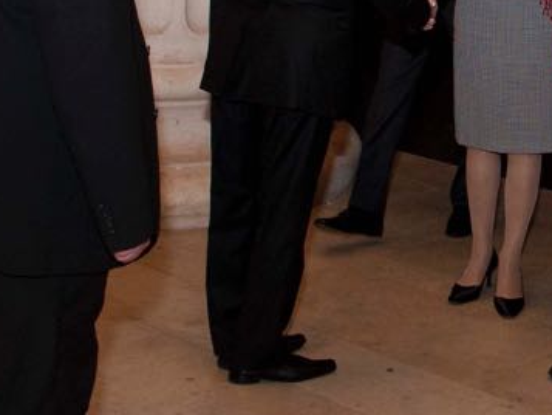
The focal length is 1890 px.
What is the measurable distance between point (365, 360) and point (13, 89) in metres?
2.50

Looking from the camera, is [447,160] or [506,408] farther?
[447,160]

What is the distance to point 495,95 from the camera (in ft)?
20.2

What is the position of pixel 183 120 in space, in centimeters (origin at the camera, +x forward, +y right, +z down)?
(764, -37, -35)

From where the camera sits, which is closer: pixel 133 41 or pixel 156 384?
pixel 133 41

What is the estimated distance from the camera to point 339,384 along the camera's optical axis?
5.72 metres

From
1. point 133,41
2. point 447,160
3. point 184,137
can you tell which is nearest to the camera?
point 133,41

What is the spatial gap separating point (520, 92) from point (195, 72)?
1861mm

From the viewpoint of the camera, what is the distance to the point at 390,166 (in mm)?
7349

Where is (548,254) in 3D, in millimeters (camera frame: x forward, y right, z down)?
(7319, 1059, 186)

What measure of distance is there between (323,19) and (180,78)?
7.29 ft

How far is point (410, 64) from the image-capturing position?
7285mm

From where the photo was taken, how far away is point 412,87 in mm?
7311

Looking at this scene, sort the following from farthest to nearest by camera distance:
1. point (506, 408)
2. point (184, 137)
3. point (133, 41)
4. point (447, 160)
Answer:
point (447, 160)
point (184, 137)
point (506, 408)
point (133, 41)

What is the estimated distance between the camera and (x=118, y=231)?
147 inches

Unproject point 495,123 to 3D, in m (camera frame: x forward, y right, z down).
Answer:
(6.17, 0.72, -0.28)

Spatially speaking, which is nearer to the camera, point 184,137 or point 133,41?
point 133,41

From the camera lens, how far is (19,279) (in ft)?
12.5

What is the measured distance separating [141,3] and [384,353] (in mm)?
2193

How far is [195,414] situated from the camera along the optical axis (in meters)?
5.43

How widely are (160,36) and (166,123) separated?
1.14 feet

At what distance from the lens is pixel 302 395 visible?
5608 millimetres

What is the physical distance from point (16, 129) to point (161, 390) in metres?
2.02
